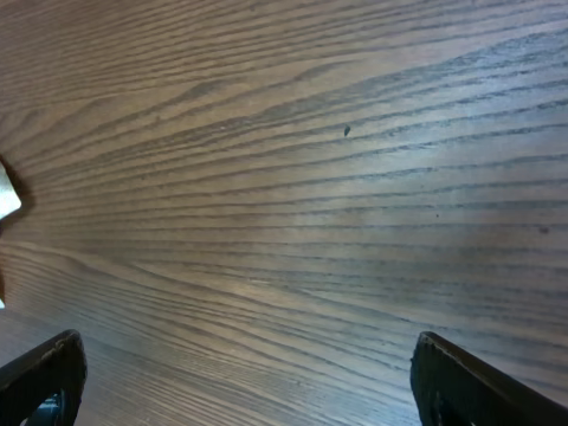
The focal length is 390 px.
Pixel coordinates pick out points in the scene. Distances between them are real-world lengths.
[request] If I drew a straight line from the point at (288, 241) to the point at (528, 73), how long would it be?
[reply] 13.0 cm
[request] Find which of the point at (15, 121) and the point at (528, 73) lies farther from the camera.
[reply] the point at (15, 121)
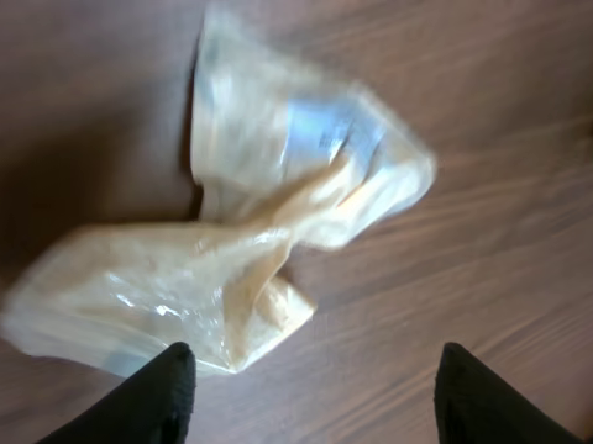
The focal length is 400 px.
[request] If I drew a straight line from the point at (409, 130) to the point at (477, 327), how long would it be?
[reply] 17.7 cm
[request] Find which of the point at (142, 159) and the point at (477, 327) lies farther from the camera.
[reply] the point at (477, 327)
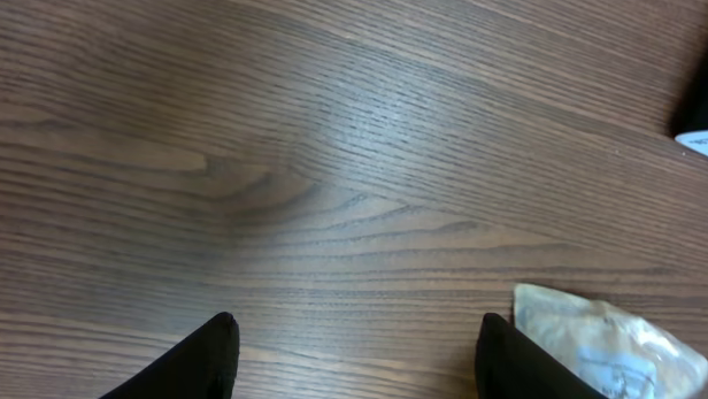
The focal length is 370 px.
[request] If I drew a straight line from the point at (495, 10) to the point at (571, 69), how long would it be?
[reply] 7.0 cm
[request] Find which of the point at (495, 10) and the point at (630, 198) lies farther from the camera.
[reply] the point at (630, 198)
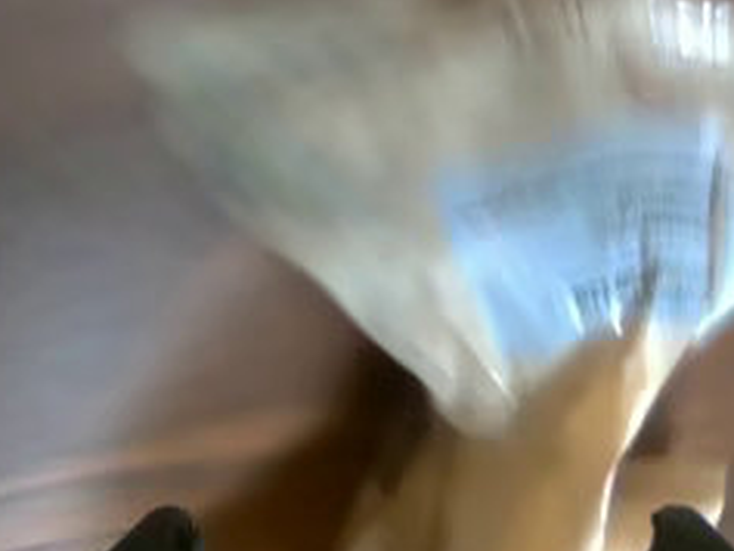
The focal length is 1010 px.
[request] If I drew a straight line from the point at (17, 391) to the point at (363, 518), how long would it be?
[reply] 7.9 cm
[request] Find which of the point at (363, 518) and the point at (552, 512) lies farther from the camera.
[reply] the point at (363, 518)
